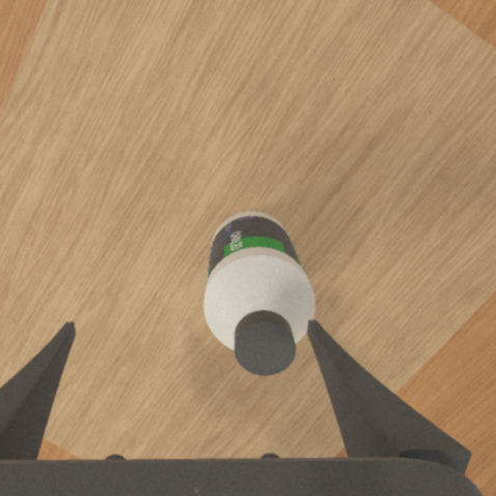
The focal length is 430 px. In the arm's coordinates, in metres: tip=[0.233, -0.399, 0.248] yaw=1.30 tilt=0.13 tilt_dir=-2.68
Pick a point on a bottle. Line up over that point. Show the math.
Bottle: pixel (257, 292)
Going straight down, the gripper lands at: (209, 218)
Error right in the picture ~ 0.031 m
Error up in the picture ~ -0.007 m
Picture right, in the arm's axes = (cos(yaw), sin(yaw)) = (cos(1.30), sin(1.30)) = (0.267, 0.964)
Picture up, in the arm's axes = (-sin(yaw), cos(yaw)) = (-0.964, 0.267)
Move = error right * picture right + error up * picture up = 0.031 * (0.267, 0.964) + (-0.007) * (-0.964, 0.267) = (0.015, 0.028) m
Goal = tip + move = (0.233, -0.399) + (0.015, 0.028) = (0.248, -0.371) m
Distance to move = sqrt(0.015**2 + 0.028**2) = 0.032 m
Lined up before moving (within 0.02 m)? 0.032 >= 0.02, so no
